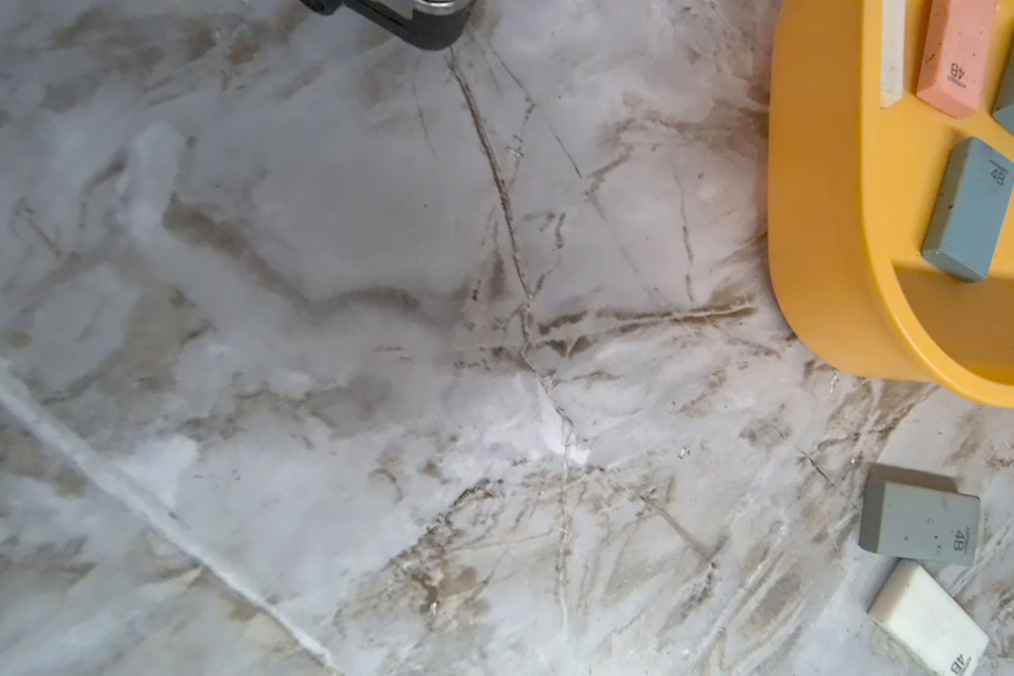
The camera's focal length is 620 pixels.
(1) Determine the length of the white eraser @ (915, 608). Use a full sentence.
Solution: At its longest, the white eraser @ (915, 608) measures roughly 4.6 cm.
